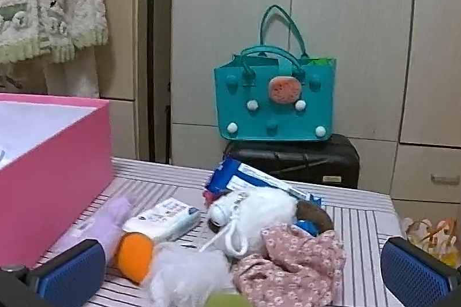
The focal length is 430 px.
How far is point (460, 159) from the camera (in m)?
1.23
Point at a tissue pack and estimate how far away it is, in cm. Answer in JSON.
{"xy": [164, 220], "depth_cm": 43.3}
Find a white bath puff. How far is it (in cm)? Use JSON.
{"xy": [184, 280], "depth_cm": 30.1}
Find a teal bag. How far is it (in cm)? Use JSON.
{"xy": [277, 93], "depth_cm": 104.6}
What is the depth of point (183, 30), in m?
1.23
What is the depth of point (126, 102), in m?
1.46
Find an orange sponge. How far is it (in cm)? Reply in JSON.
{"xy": [135, 257], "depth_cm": 35.3}
